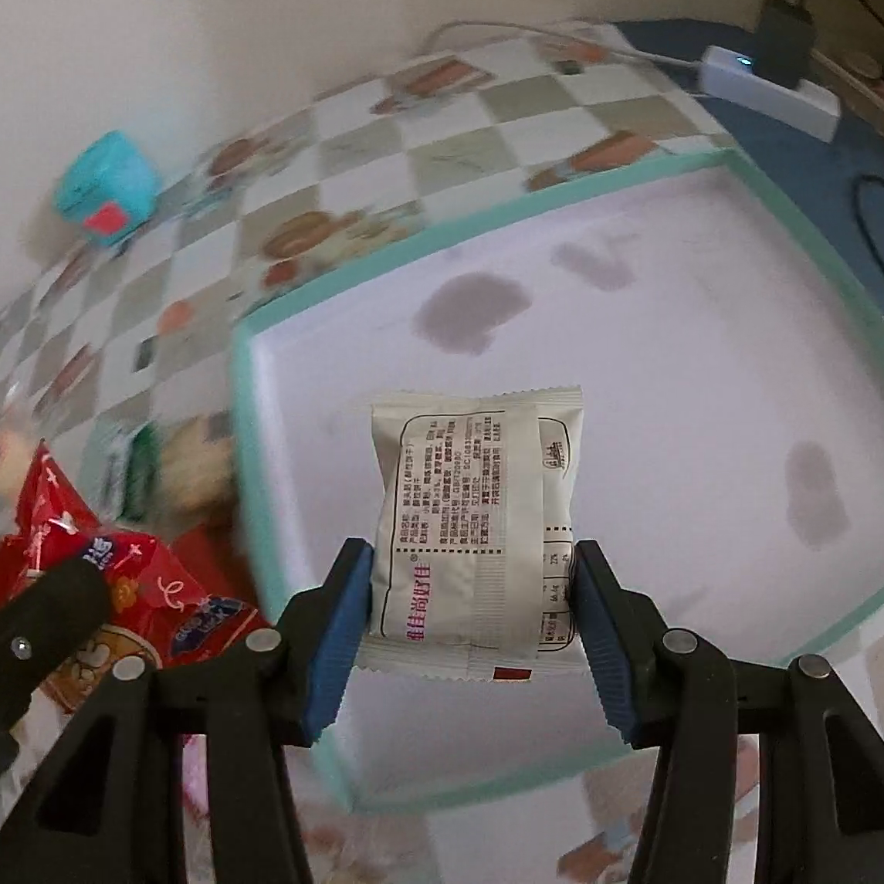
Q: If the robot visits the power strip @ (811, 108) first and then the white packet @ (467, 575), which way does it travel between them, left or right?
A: Left
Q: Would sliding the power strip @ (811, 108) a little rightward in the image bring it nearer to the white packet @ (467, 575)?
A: No
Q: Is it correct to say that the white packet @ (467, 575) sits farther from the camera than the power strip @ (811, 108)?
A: No
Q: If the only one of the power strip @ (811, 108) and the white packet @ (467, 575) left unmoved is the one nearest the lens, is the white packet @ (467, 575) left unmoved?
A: Yes
